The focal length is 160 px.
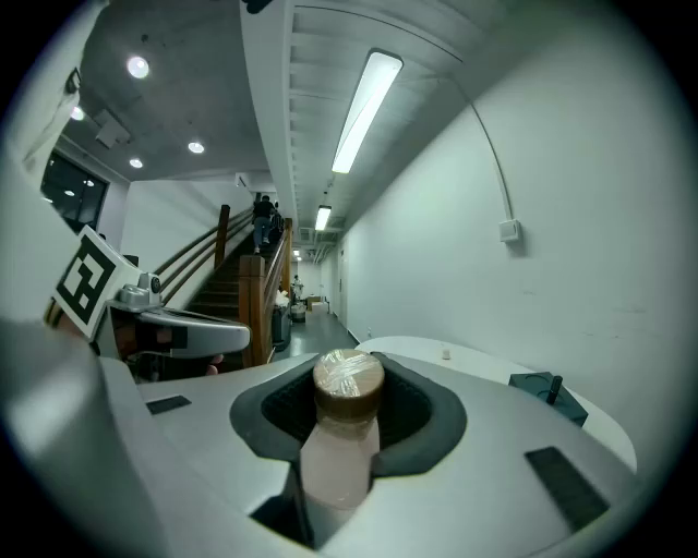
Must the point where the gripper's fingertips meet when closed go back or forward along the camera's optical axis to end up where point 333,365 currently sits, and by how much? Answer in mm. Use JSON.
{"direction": "back", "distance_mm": 29}

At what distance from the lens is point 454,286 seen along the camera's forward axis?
2.954 feet

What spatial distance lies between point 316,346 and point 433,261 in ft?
8.263

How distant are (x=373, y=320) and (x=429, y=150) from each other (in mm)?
1963

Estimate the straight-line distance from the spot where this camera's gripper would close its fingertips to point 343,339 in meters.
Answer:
3.272

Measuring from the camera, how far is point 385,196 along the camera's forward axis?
1795 millimetres

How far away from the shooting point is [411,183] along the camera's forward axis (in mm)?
1276

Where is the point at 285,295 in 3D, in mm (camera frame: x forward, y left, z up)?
(2795, 1146, -368)

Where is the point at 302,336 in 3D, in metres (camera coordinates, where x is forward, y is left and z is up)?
(3.238, 0.983, -1.269)

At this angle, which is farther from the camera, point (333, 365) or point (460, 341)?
point (460, 341)

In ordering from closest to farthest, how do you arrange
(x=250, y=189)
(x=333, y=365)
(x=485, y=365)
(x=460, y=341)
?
(x=333, y=365) → (x=485, y=365) → (x=460, y=341) → (x=250, y=189)

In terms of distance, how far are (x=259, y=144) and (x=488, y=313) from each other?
13.546 feet

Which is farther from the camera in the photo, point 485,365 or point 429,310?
point 429,310

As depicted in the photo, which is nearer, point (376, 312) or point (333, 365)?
point (333, 365)

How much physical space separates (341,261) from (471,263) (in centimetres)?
347.4

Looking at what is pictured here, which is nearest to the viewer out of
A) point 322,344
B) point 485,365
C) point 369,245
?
point 485,365

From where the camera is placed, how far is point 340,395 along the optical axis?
0.221 ft

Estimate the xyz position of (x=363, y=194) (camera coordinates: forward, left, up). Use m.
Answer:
(2.549, -0.223, 1.324)

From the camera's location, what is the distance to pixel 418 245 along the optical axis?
1253mm

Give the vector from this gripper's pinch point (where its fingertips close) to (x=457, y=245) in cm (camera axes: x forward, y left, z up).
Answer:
(76.2, -64.1, 22.7)

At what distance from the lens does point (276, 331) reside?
2.415m

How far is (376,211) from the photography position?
2053 mm

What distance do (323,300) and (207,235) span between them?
348.2cm

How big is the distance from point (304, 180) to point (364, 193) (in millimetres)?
953

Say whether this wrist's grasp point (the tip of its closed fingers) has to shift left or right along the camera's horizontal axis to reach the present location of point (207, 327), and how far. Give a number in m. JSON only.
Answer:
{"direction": "left", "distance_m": 0.110}

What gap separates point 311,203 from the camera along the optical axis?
3023 mm

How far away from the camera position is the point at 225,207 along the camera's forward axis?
292.4cm
